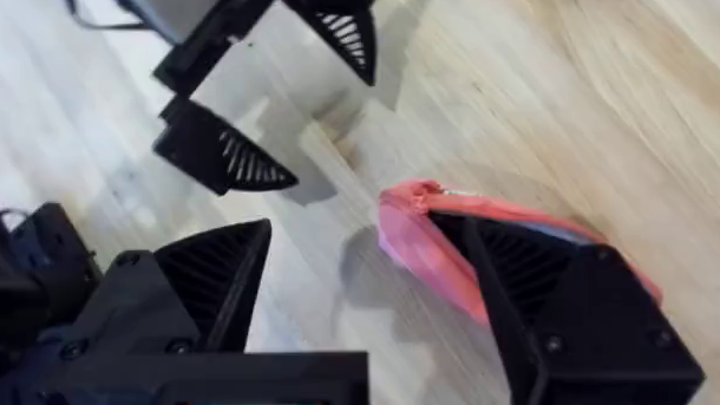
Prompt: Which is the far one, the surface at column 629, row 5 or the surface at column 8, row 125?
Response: That would be the surface at column 8, row 125.

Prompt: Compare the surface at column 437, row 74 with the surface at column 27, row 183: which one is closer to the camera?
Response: The surface at column 437, row 74 is nearer the lens.

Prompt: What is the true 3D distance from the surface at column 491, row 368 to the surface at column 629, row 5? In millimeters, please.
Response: 362 mm or so.

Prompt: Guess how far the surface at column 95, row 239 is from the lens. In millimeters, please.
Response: It's roughly 482 mm from the lens.

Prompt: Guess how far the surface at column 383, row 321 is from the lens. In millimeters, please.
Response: I'd say 422 mm.

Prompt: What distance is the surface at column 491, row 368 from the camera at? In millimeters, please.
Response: 403 mm.

